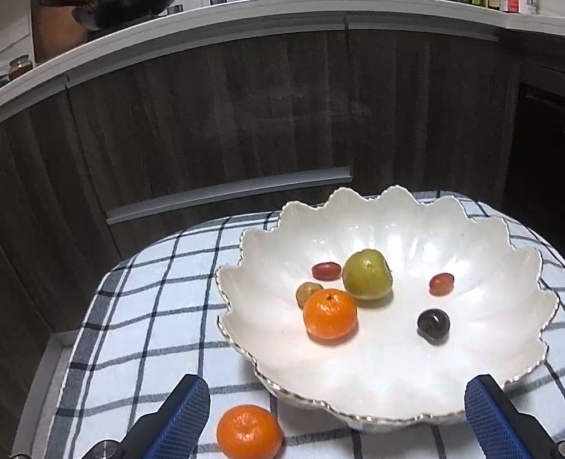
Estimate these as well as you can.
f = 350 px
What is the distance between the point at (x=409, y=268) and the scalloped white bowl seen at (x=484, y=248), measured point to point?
3 inches
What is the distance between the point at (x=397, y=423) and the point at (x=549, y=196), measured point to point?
28 inches
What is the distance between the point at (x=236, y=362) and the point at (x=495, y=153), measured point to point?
32 inches
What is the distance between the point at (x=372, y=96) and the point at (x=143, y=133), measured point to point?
19 inches
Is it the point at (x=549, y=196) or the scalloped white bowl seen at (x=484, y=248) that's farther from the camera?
the point at (x=549, y=196)
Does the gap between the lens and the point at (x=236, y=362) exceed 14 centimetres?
yes
